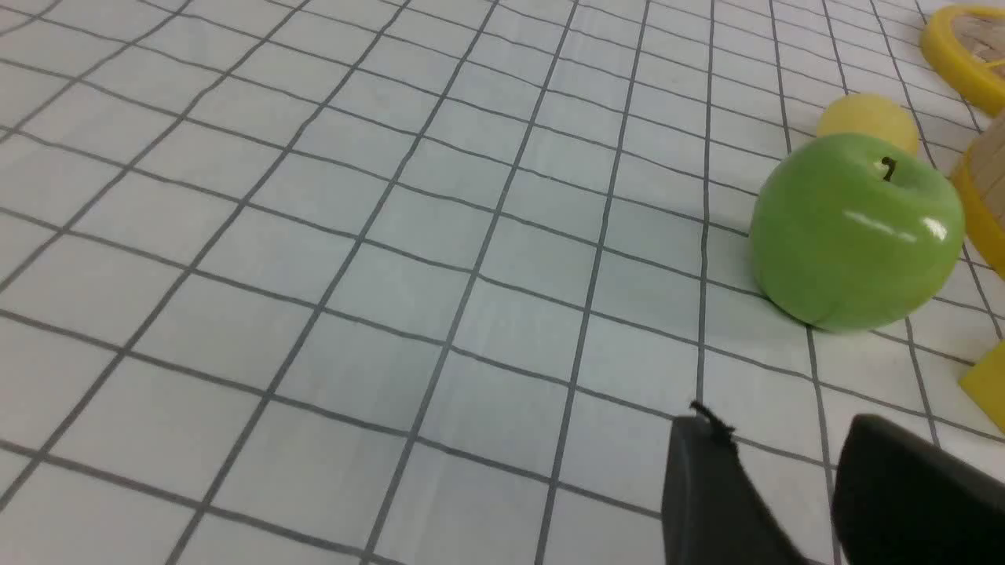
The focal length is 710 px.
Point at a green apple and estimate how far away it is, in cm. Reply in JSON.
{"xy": [855, 231], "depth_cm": 26.7}
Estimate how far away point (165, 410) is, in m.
0.22
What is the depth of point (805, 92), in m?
0.47
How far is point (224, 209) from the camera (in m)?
0.28
